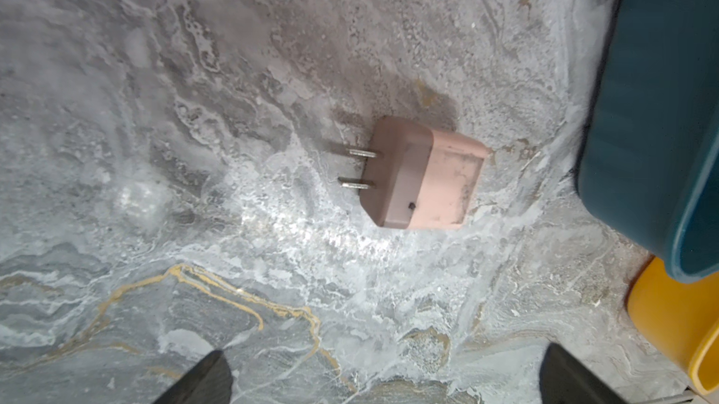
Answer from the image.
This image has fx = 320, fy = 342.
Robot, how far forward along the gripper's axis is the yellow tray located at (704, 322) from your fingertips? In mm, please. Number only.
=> 108
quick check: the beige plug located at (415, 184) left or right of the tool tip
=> right
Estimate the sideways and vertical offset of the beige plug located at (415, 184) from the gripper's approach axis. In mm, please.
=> 12 to the right and 29 up
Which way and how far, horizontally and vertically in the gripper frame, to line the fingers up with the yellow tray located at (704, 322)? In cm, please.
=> 24.7 to the right and 11.4 down
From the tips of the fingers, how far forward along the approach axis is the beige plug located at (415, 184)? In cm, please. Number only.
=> 4.9
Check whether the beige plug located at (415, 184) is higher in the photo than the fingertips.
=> yes
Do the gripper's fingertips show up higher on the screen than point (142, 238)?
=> no
